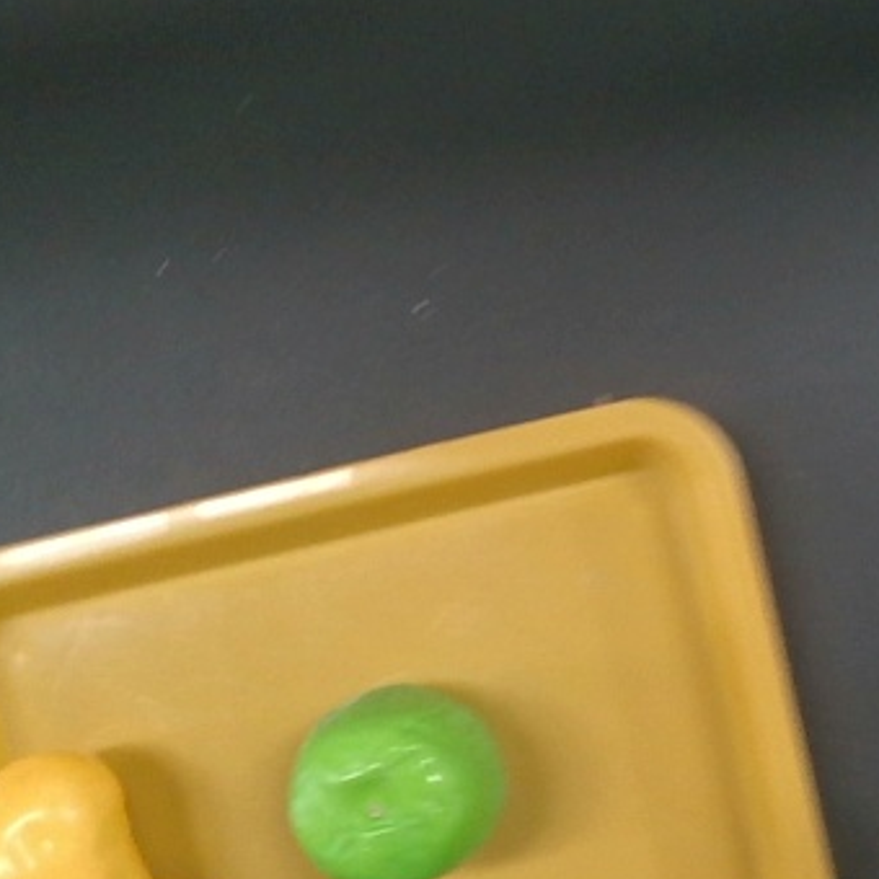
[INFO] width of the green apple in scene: 72 millimeters
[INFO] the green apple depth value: 326 millimeters
